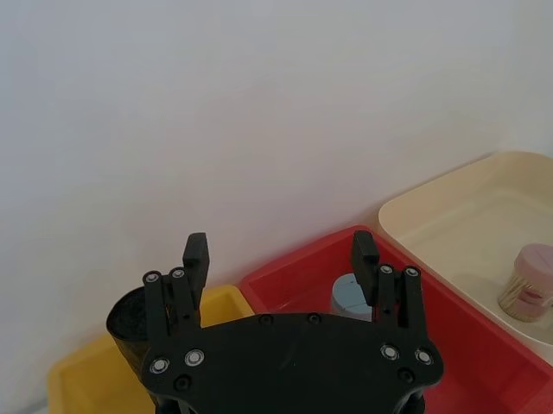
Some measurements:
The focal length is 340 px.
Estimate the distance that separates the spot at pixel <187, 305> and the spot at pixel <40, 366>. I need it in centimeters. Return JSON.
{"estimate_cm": 28}
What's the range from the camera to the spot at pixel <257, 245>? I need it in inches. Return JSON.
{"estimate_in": 15}
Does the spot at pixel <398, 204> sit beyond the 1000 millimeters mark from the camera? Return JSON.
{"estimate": false}
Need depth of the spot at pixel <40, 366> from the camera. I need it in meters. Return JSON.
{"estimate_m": 0.32}
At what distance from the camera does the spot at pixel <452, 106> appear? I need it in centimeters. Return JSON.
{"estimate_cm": 46}
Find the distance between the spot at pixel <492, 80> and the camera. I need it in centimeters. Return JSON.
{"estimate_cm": 48}
